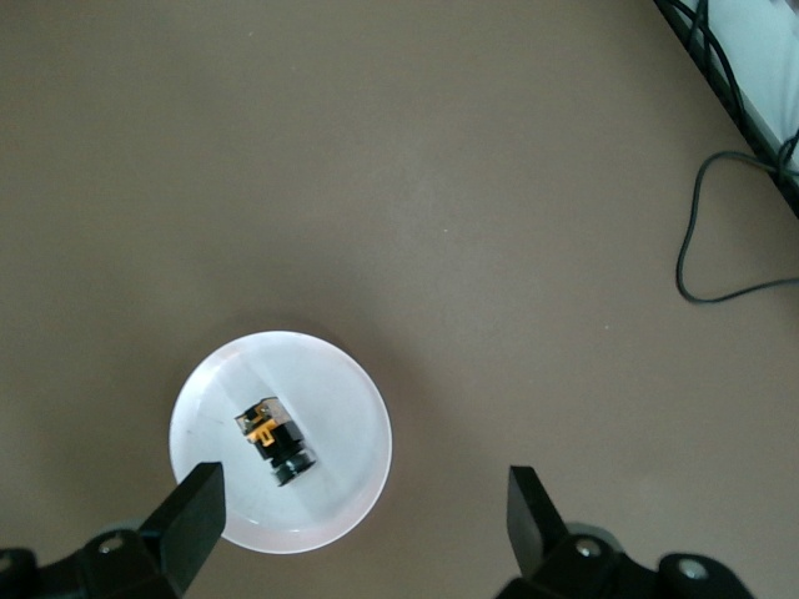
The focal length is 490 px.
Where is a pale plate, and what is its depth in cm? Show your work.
Location: (331, 398)
Endpoints: (212, 353), (353, 526)
Size in pixels = √((353 - 212)² + (526 - 353)²) = 223 px
Actual size ≈ 18.4 cm
Depth = focal length · actual size / size in pixels = 490 · 18.4 / 223 = 40.4 cm
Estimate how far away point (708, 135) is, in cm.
40.3
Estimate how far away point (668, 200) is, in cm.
40.4
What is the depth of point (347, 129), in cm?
40.9
